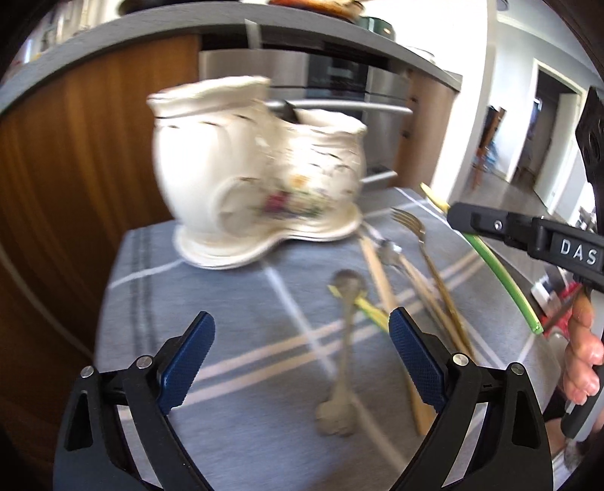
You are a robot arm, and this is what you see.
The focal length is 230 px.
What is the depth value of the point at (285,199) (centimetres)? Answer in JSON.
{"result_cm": 17.5}
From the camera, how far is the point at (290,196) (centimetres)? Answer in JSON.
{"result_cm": 17.4}
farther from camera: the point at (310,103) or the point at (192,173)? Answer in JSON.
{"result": "point at (310,103)"}
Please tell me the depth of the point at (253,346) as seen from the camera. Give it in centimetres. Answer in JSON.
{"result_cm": 15.2}
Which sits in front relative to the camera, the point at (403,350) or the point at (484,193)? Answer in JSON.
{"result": "point at (403,350)"}
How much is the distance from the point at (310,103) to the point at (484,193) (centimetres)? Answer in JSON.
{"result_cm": 219.6}
